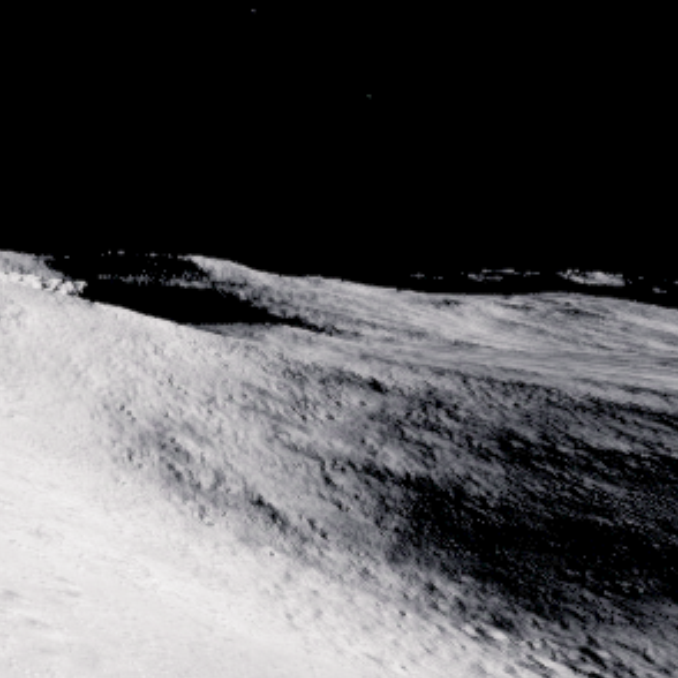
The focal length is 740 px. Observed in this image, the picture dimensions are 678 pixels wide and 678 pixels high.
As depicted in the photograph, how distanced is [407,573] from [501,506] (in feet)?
45.8

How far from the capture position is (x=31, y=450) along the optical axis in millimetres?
41825

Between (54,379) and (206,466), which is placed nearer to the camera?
(206,466)

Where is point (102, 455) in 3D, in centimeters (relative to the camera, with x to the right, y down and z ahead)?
(-1638, 802, 4897)

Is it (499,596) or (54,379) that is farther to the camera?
(54,379)

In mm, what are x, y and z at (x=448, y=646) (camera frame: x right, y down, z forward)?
(4415, 13583, 35145)

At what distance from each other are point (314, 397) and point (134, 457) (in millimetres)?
30717

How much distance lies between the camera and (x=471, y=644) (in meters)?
36.5

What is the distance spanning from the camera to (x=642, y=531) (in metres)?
54.0

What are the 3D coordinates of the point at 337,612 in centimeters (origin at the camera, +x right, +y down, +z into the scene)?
(-41, 1231, 3478)

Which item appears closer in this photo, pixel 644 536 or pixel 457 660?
pixel 457 660

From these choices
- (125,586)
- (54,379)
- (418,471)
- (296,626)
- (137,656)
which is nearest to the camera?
(137,656)

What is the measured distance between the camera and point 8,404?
48.3m

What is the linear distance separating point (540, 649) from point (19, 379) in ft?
129

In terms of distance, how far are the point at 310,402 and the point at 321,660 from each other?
5448 centimetres

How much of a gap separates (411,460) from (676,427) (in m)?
31.7

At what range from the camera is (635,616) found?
4177cm

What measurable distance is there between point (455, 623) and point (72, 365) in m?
38.6

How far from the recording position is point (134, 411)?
58.9m

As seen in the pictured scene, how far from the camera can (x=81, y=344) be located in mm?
67914

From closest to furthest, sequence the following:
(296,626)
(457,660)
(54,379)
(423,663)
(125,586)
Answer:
(125,586)
(296,626)
(423,663)
(457,660)
(54,379)

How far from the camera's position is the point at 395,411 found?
260ft

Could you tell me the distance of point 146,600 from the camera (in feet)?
58.5
